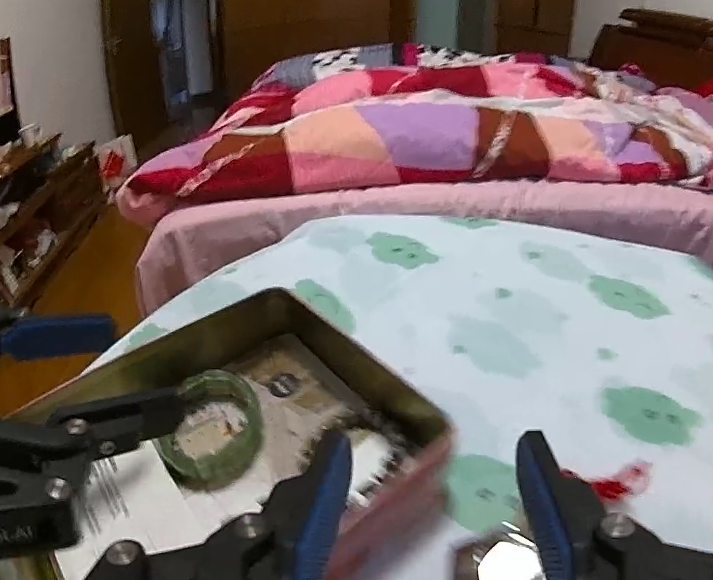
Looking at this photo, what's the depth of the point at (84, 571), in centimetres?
15.2 centimetres
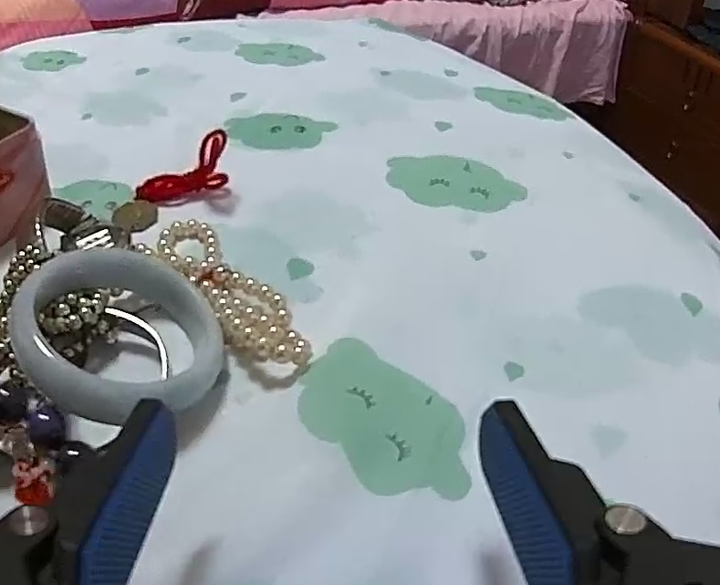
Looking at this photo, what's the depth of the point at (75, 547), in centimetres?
6.8 centimetres
